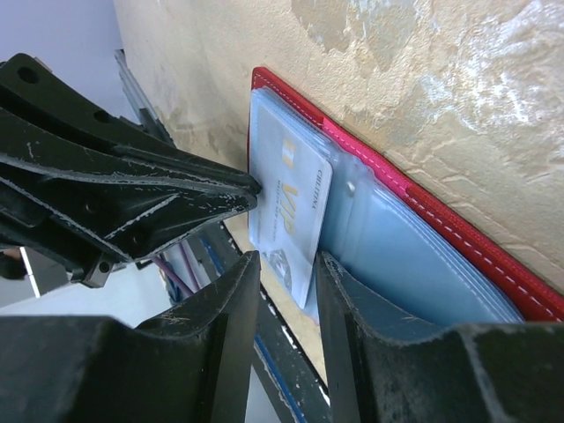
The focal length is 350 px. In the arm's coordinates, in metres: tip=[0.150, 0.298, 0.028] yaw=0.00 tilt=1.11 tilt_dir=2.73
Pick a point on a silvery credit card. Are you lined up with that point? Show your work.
Silvery credit card: pixel (293, 172)
Spot straight below the gripper: (301, 253)
Offset right in the image ≈ -0.006 m
Offset up in the image ≈ 0.037 m
Image right, in the arm's axes = (cos(yaw), sin(yaw)) = (cos(0.00), sin(0.00)) = (1.000, 0.000)
Image up, in the arm's axes = (-sin(yaw), cos(yaw)) = (0.000, 1.000)
Move = offset right × image right + offset up × image up = -0.006 × (1.000, 0.000) + 0.037 × (0.000, 1.000) = (-0.006, 0.037) m
Target = tip + move = (0.150, 0.298) + (-0.006, 0.037) = (0.144, 0.335) m
Length of the move = √((-0.006)² + 0.037²) = 0.037 m
Lined up (within 0.02 m)? 0.037 ≥ 0.02, so no
